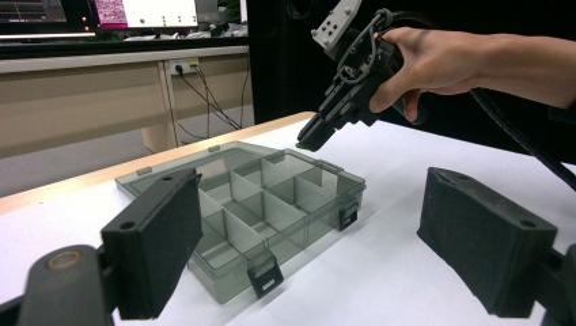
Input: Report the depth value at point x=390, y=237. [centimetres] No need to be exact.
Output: around 31 cm
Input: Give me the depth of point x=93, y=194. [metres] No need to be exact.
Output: around 0.38 m
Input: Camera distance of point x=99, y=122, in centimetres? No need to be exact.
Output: around 126 cm
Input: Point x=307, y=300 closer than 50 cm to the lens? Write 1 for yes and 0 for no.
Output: 1
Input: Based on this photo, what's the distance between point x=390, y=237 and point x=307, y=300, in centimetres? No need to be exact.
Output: around 12 cm
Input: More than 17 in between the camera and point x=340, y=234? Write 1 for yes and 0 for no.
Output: 0
